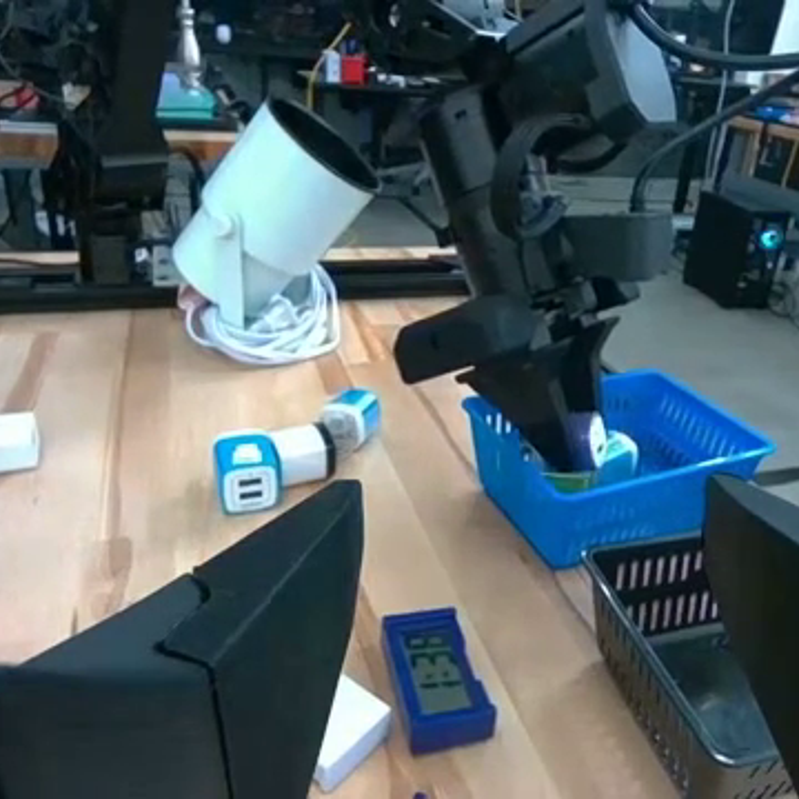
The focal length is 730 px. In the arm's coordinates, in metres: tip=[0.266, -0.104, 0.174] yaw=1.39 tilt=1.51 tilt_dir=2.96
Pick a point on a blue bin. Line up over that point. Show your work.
Blue bin: at (693, 440)
Spot straight below the gripper: below the picture
Offset right in the picture ≈ 0.133 m
Offset up in the picture ≈ 0.320 m
Picture right, in the arm's axes = (cos(yaw), sin(yaw)) = (cos(1.39), sin(1.39)) = (0.180, 0.984)
Picture up, in the arm's axes = (-sin(yaw), cos(yaw)) = (-0.984, 0.180)
Move = offset right × picture right + offset up × picture up = 0.133 × (0.180, 0.984) + 0.320 × (-0.984, 0.180) = (-0.291, 0.188) m
Target = tip + move = (0.266, -0.104) + (-0.291, 0.188) = (-0.025, 0.084) m
Length of the move = √((-0.291)² + 0.188²) = 0.346 m
Lined up already (within 0.02 m)? 0.346 ≥ 0.02, so no
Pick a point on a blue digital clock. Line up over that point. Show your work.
Blue digital clock: at (451, 713)
Spot straight below the gripper: below the picture
Offset right in the picture ≈ -0.013 m
Offset up in the picture ≈ 0.119 m
Picture right, in the arm's axes = (cos(yaw), sin(yaw)) = (cos(1.39), sin(1.39)) = (0.180, 0.984)
Picture up, in the arm's axes = (-sin(yaw), cos(yaw)) = (-0.984, 0.180)
Move = offset right × picture right + offset up × picture up = -0.013 × (0.180, 0.984) + 0.119 × (-0.984, 0.180) = (-0.119, 0.009) m
Target = tip + move = (0.266, -0.104) + (-0.119, 0.009) = (0.147, -0.095) m
Length of the move = √((-0.119)² + 0.009²) = 0.119 m
Lined up already (within 0.02 m)? 0.119 ≥ 0.02, so no
